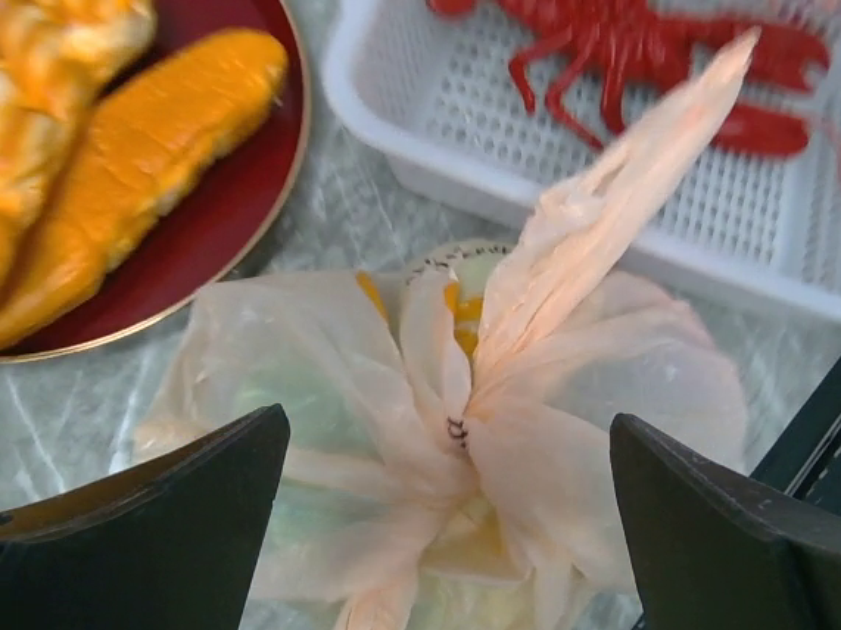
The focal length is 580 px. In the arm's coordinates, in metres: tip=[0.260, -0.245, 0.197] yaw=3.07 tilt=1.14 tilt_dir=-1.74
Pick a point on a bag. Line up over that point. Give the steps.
Bag: pixel (553, 454)
Where the gripper would land: (420, 445)
Error right in the picture ~ 0.046 m
Error up in the picture ~ -0.002 m
Picture right, in the arm's axes = (cos(yaw), sin(yaw)) = (cos(3.07), sin(3.07)) = (-0.997, 0.072)
Picture up, in the arm's axes = (-sin(yaw), cos(yaw)) = (-0.072, -0.997)
Move = error right * picture right + error up * picture up = 0.046 * (-0.997, 0.072) + (-0.002) * (-0.072, -0.997) = (-0.046, 0.005) m
Target = tip + move = (0.260, -0.245) + (-0.046, 0.005) = (0.214, -0.240) m
Length of the move = sqrt((-0.046)**2 + 0.005**2) = 0.046 m
Lined up before the move (within 0.02 m)? 0.046 >= 0.02, so no
